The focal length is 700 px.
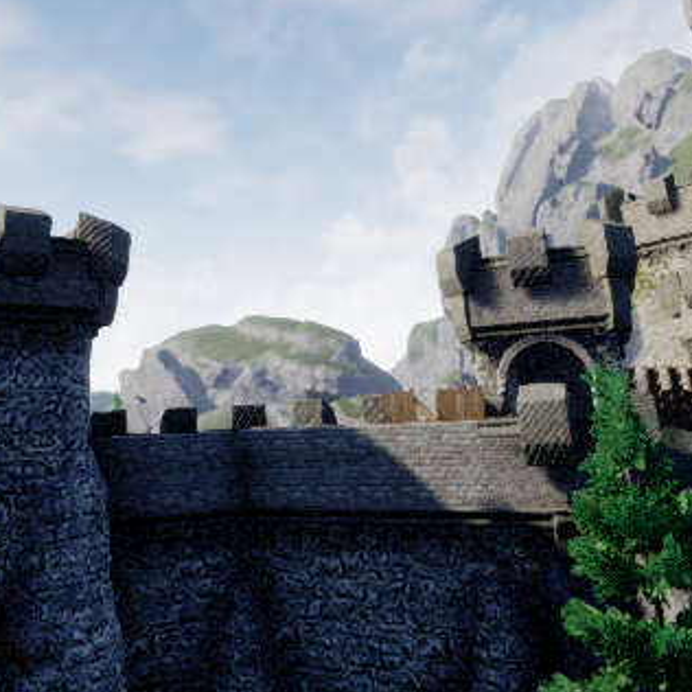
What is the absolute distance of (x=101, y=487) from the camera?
70.8 ft

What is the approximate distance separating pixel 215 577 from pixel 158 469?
13.5 ft

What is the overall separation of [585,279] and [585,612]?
39.7ft

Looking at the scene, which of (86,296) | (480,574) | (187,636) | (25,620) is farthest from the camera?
(187,636)

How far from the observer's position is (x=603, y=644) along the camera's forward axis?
1646 cm

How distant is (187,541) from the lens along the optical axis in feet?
81.6

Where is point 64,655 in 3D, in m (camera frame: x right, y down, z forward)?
(-7.57, 7.98, 19.81)

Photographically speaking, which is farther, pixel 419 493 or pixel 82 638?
pixel 419 493

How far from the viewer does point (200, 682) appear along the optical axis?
2469 cm

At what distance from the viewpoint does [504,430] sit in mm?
22378

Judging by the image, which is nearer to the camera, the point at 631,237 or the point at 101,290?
the point at 101,290

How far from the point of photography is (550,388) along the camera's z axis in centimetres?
2217

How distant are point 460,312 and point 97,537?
14.8 meters

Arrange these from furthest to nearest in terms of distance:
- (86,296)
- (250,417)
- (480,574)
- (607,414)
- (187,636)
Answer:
(250,417)
(187,636)
(480,574)
(86,296)
(607,414)

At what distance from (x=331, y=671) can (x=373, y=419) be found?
334 inches

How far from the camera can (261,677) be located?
24377 mm

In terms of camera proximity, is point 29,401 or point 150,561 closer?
point 29,401

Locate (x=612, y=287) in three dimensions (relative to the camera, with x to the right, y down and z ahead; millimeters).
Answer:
(9164, -2260, 25348)

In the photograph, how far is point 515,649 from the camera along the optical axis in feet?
71.7

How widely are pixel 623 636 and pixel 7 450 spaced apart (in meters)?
15.9

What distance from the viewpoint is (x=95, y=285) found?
2134 cm

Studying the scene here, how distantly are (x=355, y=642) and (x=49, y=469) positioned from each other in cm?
1101

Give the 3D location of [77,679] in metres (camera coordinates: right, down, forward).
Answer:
(-7.20, 8.57, 19.89)
